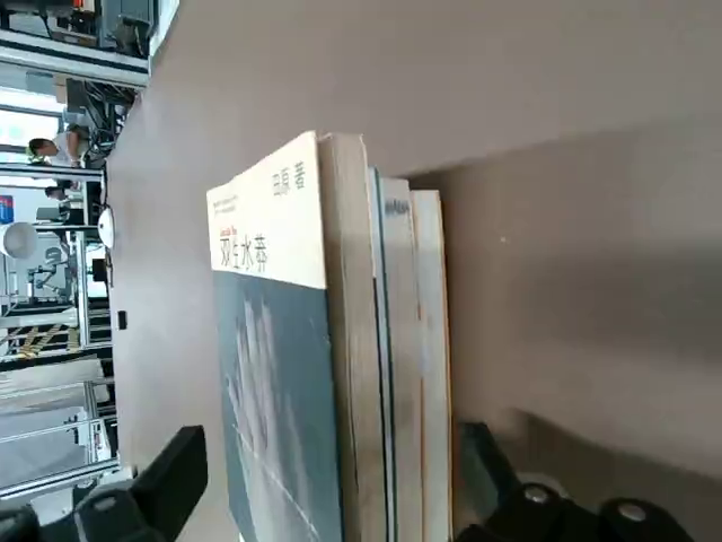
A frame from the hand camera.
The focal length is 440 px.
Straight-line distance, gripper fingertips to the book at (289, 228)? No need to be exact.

Around 7 centimetres

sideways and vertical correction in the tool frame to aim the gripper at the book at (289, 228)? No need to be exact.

2 centimetres to the left, 7 centimetres up

